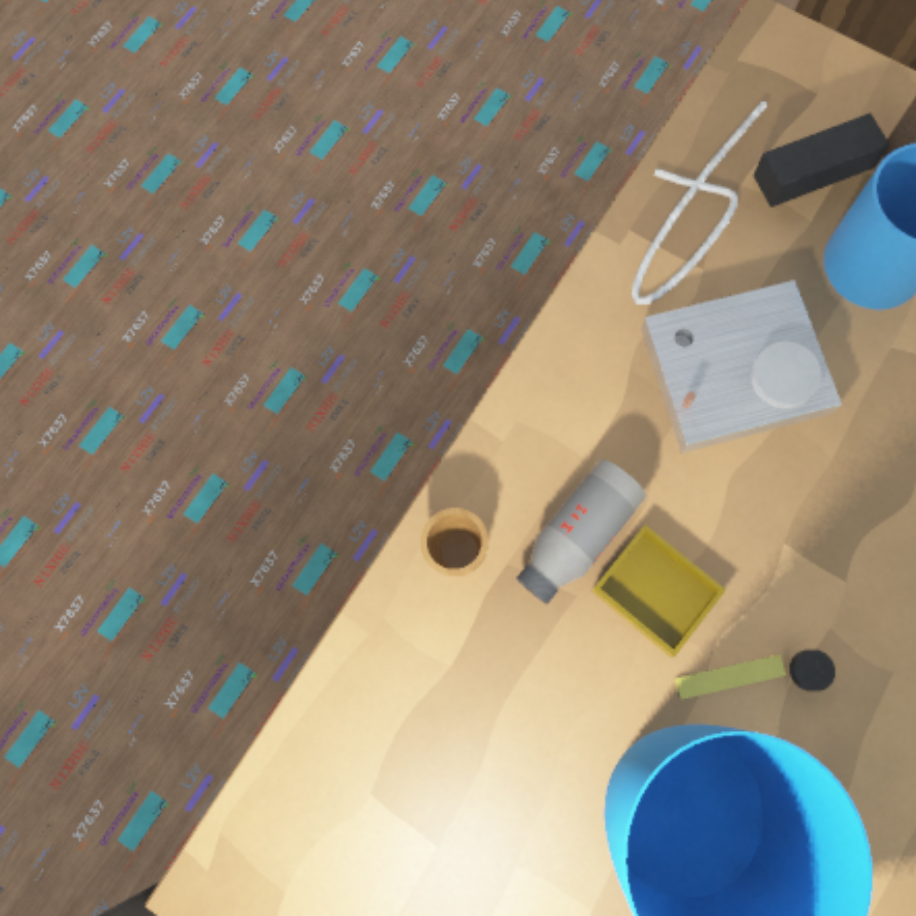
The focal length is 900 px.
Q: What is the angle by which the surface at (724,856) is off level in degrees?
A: 0
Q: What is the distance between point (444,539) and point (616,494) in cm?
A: 14
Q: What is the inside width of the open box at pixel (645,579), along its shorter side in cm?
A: 6
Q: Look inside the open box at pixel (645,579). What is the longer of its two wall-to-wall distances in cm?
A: 7
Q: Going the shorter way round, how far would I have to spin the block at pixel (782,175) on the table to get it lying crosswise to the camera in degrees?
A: 21
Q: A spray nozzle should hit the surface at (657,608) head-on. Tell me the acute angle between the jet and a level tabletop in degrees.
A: 90
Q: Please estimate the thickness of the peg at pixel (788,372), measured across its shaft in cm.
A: 5
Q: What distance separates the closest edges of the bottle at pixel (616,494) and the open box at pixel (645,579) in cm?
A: 1
